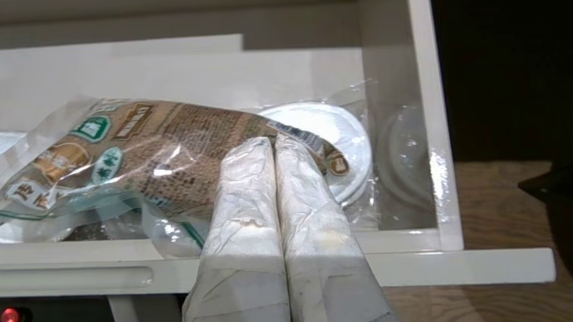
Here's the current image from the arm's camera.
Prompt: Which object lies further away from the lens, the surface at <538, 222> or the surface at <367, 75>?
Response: the surface at <538, 222>

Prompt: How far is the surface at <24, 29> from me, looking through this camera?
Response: approximately 48.3 cm

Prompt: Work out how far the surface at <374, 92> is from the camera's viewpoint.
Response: approximately 45.9 cm

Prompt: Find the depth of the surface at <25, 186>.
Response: approximately 30.9 cm

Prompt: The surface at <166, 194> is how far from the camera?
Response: approximately 31.3 cm

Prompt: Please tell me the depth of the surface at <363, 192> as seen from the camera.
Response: approximately 44.3 cm

